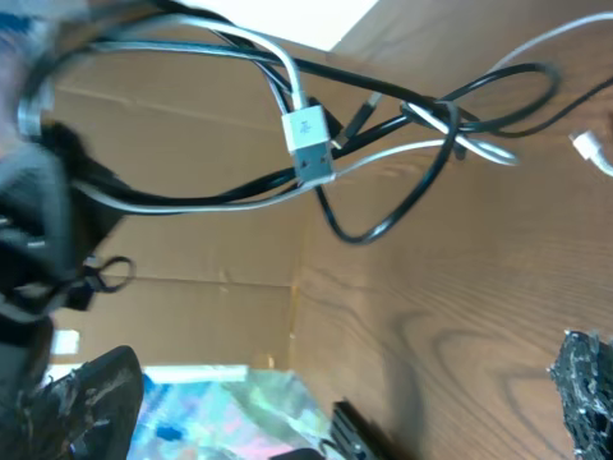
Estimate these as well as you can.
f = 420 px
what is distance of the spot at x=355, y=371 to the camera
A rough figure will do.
Along the camera's viewing axis, the spot at x=355, y=371 is 0.69 m out.
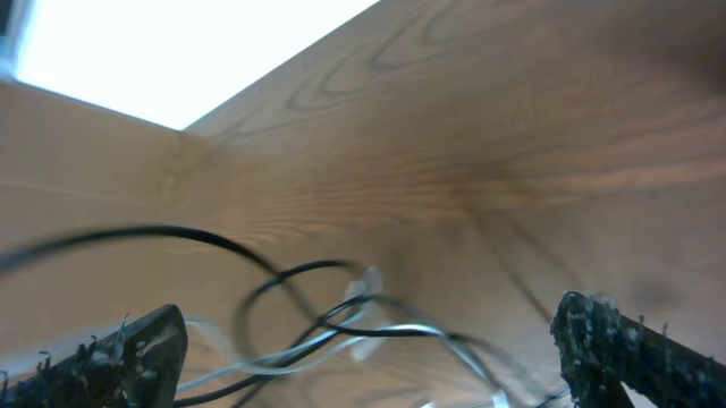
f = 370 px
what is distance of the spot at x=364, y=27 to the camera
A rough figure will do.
Along the camera's viewing axis, the spot at x=364, y=27 is 0.57 m out.
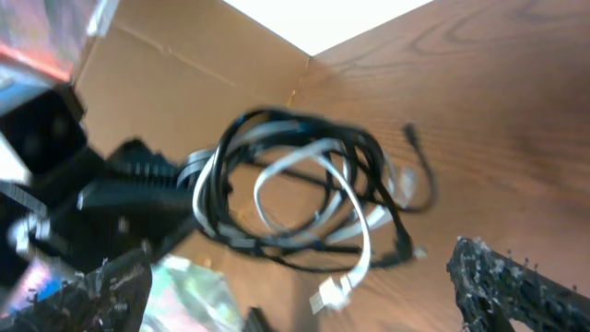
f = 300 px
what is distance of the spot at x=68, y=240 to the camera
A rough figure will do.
Along the camera's viewing axis, the spot at x=68, y=240 is 0.17 m out.
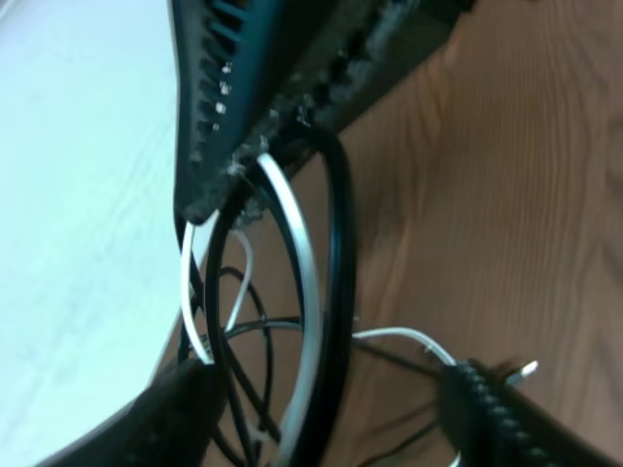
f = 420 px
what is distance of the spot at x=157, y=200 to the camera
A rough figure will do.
Along the camera's viewing axis, the spot at x=157, y=200 is 0.62 m out.
